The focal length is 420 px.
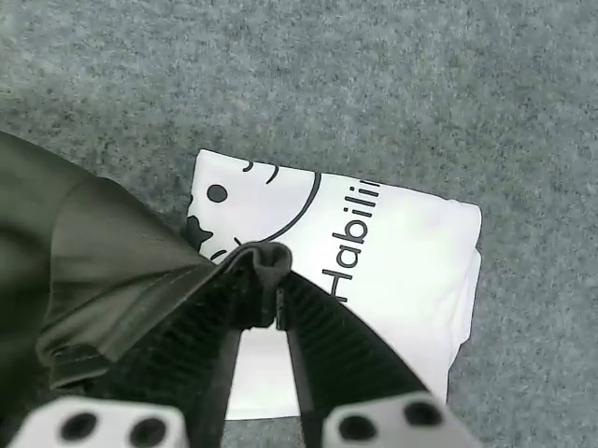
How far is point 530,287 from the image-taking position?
0.278 metres

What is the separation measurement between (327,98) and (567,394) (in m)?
0.256

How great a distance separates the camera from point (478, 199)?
267mm

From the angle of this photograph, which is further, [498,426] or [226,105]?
[498,426]

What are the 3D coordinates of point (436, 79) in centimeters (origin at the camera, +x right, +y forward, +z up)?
(8.6, 25.7, 8.4)

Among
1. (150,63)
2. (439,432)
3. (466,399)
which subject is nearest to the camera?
(439,432)

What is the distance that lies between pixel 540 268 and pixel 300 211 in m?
0.168

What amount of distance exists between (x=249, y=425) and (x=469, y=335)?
0.489ft

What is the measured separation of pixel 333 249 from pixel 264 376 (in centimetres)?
7.7

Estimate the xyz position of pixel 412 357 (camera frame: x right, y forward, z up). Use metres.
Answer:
(0.066, 0.237, -0.077)

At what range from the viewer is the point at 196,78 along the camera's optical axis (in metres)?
0.234

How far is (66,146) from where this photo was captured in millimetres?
226

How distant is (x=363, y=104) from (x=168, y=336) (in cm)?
19.2

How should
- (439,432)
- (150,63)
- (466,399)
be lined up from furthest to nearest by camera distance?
(466,399), (150,63), (439,432)

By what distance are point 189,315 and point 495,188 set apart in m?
0.227

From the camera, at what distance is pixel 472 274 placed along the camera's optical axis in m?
0.248

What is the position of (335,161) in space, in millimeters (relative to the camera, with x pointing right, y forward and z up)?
(25, 250, 34)

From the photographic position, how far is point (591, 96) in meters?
0.273

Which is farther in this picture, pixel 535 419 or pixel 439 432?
pixel 535 419

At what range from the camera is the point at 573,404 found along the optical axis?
0.952ft

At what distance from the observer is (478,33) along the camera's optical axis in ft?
0.846

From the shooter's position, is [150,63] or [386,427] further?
[150,63]

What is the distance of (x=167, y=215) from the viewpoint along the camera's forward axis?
9.28 inches
